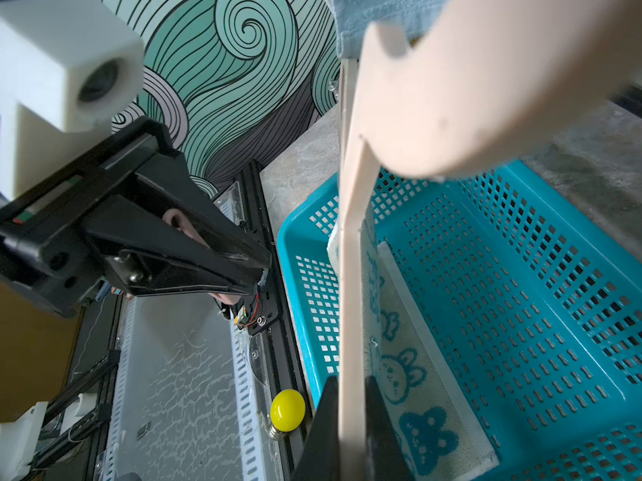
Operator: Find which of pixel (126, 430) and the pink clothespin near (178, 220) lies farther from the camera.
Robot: pixel (126, 430)
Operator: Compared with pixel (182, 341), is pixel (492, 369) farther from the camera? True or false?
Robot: false
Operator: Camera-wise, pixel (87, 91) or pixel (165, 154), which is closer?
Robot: pixel (87, 91)
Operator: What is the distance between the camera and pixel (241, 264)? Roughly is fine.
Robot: 164 mm
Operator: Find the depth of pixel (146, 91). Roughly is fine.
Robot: 543 mm
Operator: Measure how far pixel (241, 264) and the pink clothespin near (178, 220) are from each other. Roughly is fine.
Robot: 41 mm
